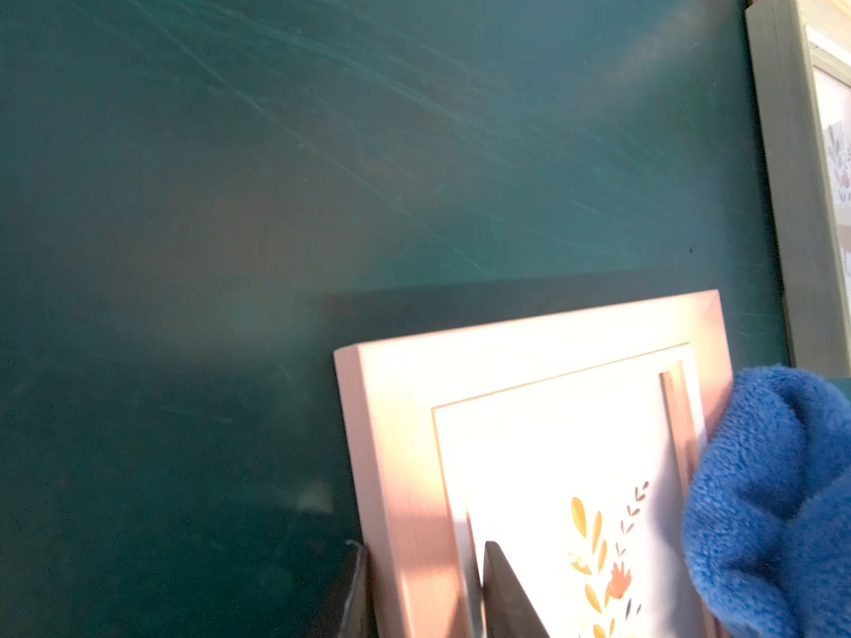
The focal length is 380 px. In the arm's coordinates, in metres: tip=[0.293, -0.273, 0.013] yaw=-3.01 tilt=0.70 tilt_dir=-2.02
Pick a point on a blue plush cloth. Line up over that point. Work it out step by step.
Blue plush cloth: pixel (818, 551)
Spot straight below the gripper: (426, 532)
Error right in the image ≈ 0.106 m
Error up in the image ≈ -0.011 m
Image right, in the arm's axes = (cos(yaw), sin(yaw)) = (cos(-3.01), sin(-3.01)) = (-0.991, -0.131)
Image up, in the arm's axes = (-sin(yaw), cos(yaw)) = (0.131, -0.991)
Move = error right × image right + error up × image up = 0.106 × (-0.991, -0.131) + (-0.011) × (0.131, -0.991) = (-0.106, -0.003) m
Target = tip + move = (0.293, -0.273) + (-0.106, -0.003) = (0.187, -0.276) m
Length of the move = √((-0.106)² + (-0.003)²) = 0.106 m
Lined up to begin with (within 0.02 m)? 0.106 ≥ 0.02, so no
